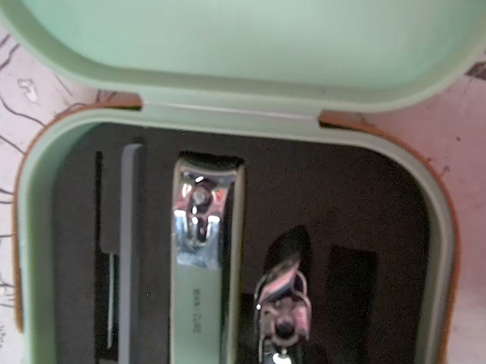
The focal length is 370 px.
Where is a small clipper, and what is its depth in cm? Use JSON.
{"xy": [208, 185], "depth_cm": 9.2}
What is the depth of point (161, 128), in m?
0.093
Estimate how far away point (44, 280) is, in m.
0.103
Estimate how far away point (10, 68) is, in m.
0.112
